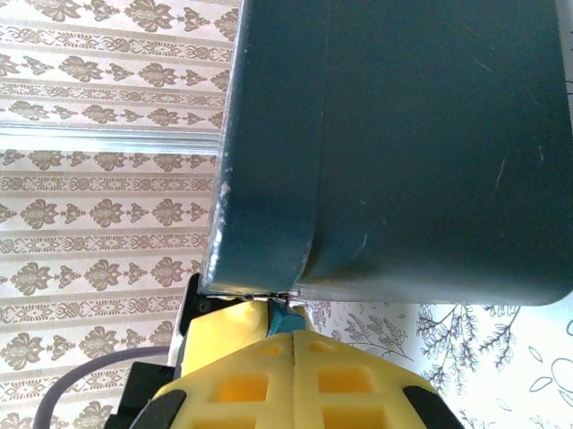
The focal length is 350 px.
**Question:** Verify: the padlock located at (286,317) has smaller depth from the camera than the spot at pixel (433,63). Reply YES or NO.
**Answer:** NO

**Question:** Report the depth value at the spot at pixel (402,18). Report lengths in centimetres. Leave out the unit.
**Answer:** 7.2

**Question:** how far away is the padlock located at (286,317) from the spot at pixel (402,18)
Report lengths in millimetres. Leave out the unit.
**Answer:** 91

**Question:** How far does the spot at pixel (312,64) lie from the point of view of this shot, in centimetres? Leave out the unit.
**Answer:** 6.3

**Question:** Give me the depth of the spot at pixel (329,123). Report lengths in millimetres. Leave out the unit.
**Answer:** 62

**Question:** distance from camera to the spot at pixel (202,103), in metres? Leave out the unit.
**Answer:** 0.772

